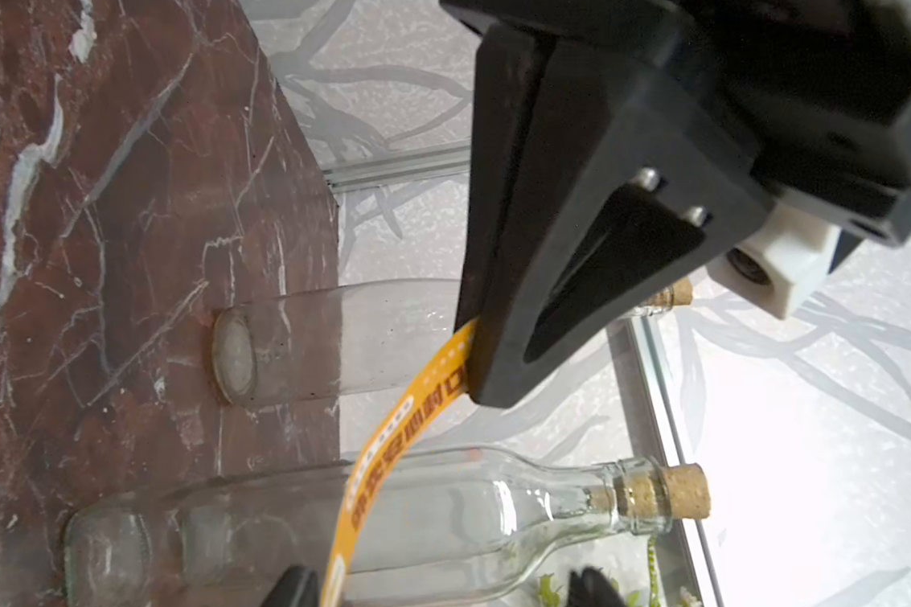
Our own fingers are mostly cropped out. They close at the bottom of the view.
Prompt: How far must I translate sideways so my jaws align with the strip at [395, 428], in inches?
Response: 0.4 left

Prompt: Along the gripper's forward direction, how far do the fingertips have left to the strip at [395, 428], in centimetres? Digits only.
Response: 3.0

